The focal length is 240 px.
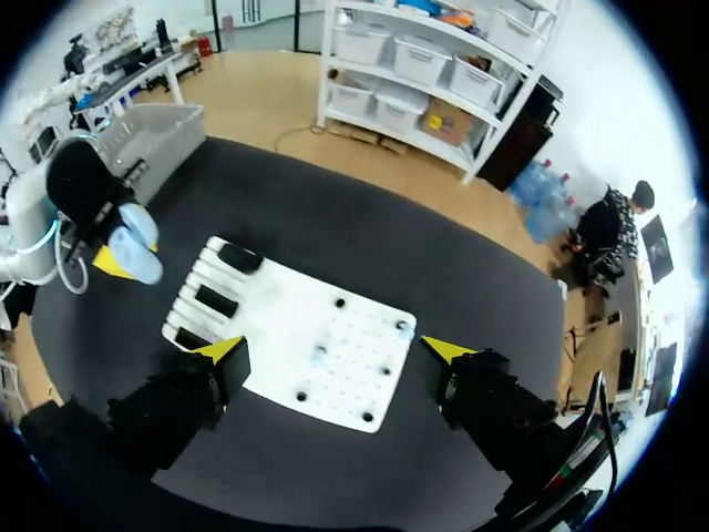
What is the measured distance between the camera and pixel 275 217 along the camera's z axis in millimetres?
327

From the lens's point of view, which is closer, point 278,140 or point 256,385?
point 256,385

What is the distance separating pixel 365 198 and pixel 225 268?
0.752 ft

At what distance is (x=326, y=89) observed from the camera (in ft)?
4.09

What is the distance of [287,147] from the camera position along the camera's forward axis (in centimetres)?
143.3

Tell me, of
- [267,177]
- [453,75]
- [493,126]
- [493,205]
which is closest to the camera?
[267,177]

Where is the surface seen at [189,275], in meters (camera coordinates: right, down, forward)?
(-0.208, 0.023, 0.275)

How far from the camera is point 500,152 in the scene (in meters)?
1.26

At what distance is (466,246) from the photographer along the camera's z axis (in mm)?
344

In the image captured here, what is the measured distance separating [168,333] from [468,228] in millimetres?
482

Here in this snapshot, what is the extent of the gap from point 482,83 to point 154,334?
1611mm

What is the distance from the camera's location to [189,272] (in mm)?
277

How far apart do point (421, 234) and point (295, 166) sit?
23.4 cm

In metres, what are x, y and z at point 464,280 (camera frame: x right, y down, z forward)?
(0.187, 0.033, 0.319)

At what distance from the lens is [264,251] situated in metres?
0.30

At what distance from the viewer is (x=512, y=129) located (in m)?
1.06

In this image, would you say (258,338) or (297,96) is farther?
(297,96)

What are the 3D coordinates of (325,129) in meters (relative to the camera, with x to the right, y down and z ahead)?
(-0.116, -0.963, 1.550)

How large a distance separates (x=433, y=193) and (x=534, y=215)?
90.2 centimetres

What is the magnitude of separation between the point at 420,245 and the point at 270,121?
1.75 metres

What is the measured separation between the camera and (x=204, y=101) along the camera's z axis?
1.69 metres

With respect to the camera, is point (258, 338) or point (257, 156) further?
point (257, 156)

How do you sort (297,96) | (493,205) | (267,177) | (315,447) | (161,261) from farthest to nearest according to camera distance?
(297,96), (493,205), (267,177), (161,261), (315,447)
